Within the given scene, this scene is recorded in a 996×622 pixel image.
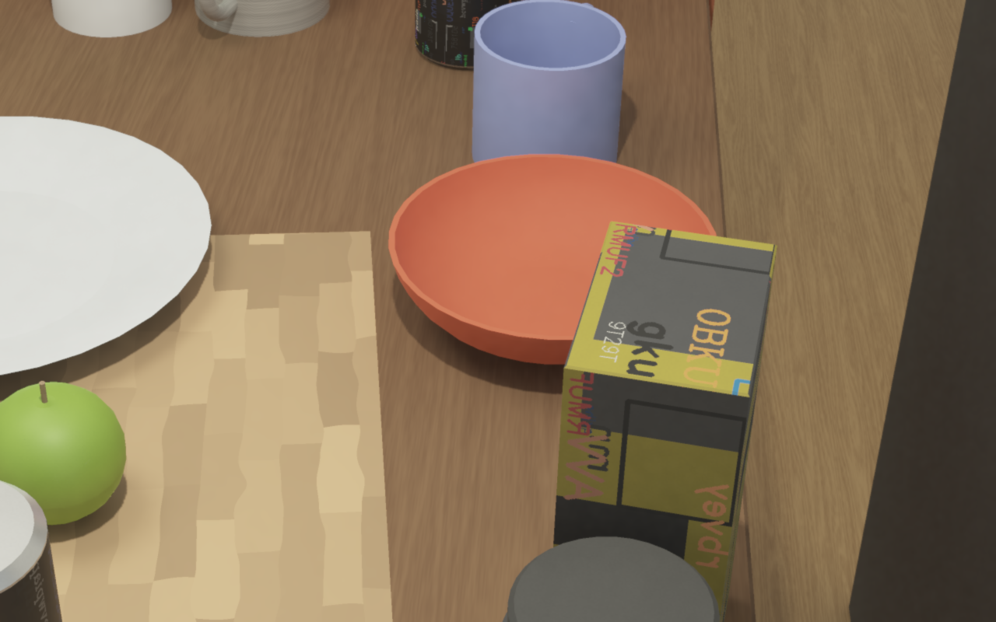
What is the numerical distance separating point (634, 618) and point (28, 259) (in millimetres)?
484

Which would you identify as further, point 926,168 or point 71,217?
point 926,168

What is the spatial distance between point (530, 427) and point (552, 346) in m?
0.042

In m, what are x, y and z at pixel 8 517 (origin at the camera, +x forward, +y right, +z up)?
(0.646, -0.169, -0.071)

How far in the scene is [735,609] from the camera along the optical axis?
79.0 cm

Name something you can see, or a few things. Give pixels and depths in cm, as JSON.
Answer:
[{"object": "mug", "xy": [547, 96], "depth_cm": 101.3}]

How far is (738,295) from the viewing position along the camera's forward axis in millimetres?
662

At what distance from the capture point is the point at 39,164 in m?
1.040

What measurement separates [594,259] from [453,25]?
0.225 meters

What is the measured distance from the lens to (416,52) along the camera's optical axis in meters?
1.179

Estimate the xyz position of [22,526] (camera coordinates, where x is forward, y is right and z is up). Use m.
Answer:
(0.642, -0.163, -0.074)

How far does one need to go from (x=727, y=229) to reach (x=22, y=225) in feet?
4.294

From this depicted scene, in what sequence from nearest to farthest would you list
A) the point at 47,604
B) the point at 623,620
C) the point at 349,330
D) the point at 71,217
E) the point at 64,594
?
the point at 623,620, the point at 47,604, the point at 64,594, the point at 349,330, the point at 71,217

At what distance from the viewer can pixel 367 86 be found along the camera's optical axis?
1.142 meters

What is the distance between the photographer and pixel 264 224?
101.7 cm

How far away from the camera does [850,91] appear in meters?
2.476

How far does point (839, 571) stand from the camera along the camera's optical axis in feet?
5.710

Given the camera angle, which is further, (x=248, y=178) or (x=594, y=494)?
(x=248, y=178)
